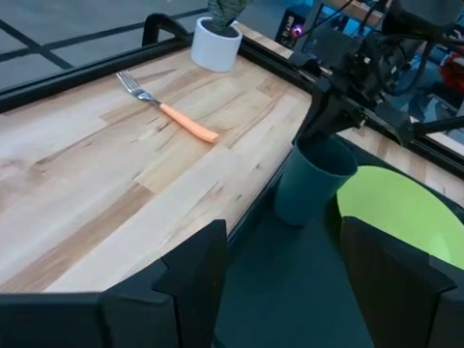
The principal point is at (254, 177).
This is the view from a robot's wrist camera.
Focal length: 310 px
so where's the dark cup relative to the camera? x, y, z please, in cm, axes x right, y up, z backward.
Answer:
[7.8, 0.4, -34.4]
